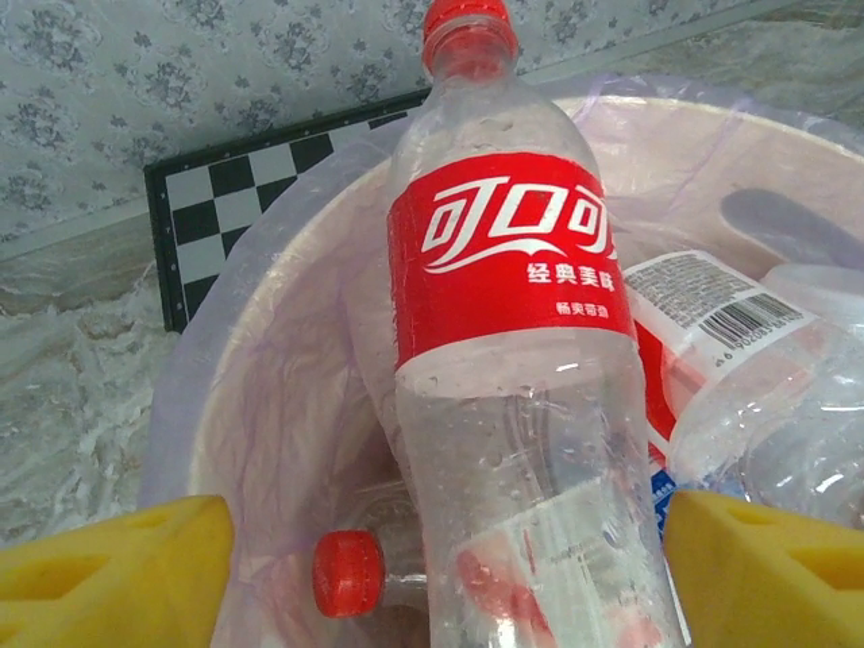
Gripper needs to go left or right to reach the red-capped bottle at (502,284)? Right.
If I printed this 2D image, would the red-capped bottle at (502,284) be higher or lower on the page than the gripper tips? Higher.
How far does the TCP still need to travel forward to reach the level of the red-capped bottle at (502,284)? 39 mm.
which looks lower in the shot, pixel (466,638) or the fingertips Pixel (466,638).
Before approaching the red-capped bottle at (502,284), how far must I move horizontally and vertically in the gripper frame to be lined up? Right: 12 mm; up: 30 mm.
